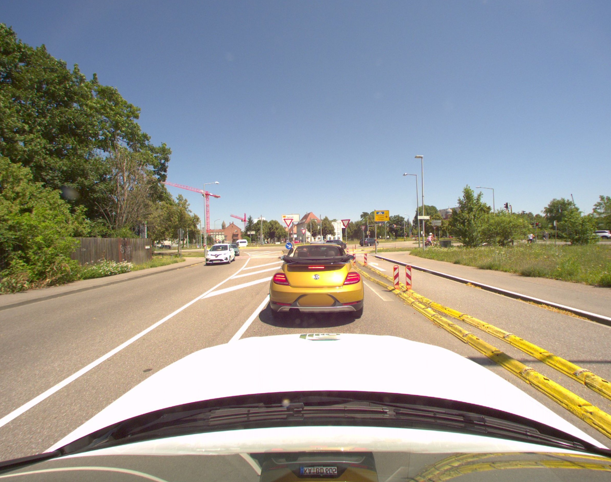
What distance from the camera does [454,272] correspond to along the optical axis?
9952 millimetres

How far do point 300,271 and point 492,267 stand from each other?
31.7 feet

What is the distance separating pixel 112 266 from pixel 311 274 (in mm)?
13822

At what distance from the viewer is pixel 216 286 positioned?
9.21m

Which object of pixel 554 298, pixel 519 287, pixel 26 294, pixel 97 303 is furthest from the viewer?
pixel 26 294

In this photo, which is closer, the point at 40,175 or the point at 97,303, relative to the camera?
the point at 97,303

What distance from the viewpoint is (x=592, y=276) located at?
261 inches

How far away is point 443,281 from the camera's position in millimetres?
8634

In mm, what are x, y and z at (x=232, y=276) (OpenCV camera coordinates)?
(-3306, 1600, 11668)

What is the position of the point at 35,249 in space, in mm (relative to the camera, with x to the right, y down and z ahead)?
(-10761, 313, 10553)

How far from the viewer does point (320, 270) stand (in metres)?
4.59

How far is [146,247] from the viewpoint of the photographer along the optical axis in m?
18.4

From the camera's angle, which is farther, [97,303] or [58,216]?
[58,216]

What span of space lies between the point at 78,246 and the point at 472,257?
1830 centimetres

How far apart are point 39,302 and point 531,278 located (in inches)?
610

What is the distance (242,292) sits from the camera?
7.68 m

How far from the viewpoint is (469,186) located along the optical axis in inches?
888

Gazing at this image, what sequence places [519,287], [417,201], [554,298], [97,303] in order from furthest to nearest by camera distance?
[417,201]
[97,303]
[519,287]
[554,298]

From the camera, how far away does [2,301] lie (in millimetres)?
7806

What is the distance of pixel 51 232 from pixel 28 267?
1.57 m

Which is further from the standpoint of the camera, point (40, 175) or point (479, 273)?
point (40, 175)

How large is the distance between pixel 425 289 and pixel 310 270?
15.0ft

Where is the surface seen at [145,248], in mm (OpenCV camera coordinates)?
(-11290, 527, 18389)
